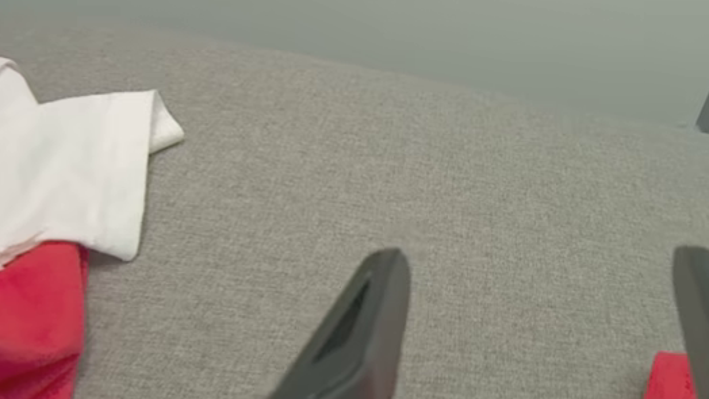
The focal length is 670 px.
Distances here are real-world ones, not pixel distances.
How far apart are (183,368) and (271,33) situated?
0.52 m

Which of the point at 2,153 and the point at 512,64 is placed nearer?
the point at 2,153

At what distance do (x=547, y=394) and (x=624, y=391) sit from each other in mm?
29

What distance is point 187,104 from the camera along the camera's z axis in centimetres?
36.9

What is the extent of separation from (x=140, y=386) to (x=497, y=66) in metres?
0.54

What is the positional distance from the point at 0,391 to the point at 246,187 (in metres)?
0.12

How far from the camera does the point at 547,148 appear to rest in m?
0.37

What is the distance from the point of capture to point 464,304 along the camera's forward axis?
0.847ft

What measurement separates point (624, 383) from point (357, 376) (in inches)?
6.99

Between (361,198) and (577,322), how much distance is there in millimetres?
111

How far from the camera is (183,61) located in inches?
16.69

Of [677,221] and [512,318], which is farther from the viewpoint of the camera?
[677,221]

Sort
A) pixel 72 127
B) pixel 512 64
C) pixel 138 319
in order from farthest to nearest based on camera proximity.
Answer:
pixel 512 64 → pixel 72 127 → pixel 138 319

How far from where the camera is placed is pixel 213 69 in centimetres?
41.6

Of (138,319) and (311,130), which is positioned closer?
(138,319)

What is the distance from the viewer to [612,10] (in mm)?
632

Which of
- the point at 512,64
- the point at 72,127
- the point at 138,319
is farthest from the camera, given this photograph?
the point at 512,64

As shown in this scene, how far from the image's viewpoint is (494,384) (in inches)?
8.99

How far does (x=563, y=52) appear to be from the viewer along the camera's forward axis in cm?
66.9

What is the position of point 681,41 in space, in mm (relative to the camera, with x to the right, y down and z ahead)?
(335, -167, 638)

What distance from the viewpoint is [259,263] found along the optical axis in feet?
0.89

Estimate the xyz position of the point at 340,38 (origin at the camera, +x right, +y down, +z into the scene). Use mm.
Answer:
(-13, -163, 703)

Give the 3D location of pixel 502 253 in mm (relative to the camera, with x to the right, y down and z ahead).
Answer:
(62, 24, 283)
